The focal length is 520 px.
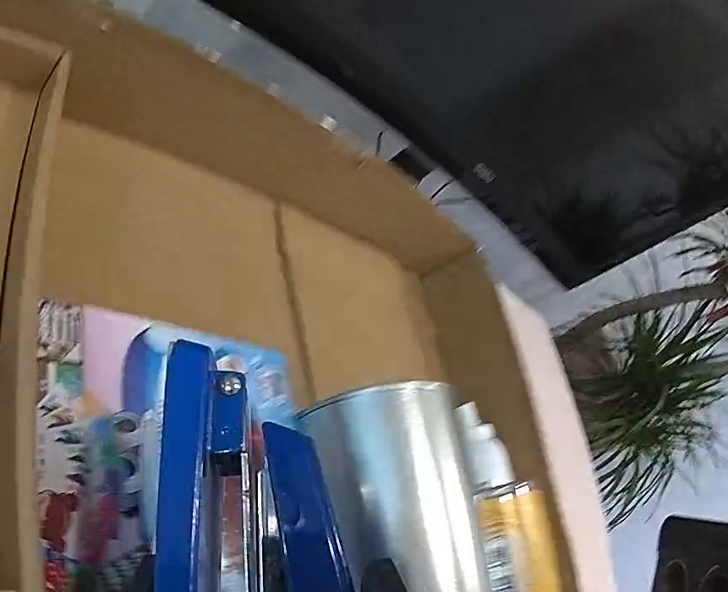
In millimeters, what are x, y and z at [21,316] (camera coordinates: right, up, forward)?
(-90, -1, 118)

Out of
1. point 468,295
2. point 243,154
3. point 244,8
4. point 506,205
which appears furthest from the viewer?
point 506,205

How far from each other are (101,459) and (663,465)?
149.4 cm

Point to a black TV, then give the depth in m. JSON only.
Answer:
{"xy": [517, 16], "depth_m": 0.664}

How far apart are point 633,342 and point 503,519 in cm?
127.1

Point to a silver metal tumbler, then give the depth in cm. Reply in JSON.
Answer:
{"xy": [398, 490], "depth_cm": 20.2}

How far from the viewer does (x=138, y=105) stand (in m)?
0.276

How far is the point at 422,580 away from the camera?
0.185 meters

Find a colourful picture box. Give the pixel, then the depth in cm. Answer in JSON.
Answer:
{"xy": [85, 456], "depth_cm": 13.7}

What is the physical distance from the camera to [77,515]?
0.407 ft

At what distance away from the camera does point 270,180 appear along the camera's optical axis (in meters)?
0.360

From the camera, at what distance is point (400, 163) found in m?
1.043

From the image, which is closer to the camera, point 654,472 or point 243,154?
point 243,154

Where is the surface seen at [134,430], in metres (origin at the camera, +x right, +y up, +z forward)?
(-0.075, -0.043, 0.154)

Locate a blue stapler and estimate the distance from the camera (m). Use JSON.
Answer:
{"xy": [195, 591], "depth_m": 0.095}

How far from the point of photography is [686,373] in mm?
1226

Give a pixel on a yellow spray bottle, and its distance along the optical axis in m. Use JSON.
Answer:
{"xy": [517, 549], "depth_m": 0.249}

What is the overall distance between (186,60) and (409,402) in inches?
8.71

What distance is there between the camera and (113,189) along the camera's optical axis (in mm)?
261

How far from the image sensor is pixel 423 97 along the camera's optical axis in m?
0.774

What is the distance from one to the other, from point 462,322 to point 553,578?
247 millimetres

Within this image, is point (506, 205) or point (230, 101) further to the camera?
point (506, 205)

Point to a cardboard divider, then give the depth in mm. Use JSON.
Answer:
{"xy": [18, 320], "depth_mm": 118}
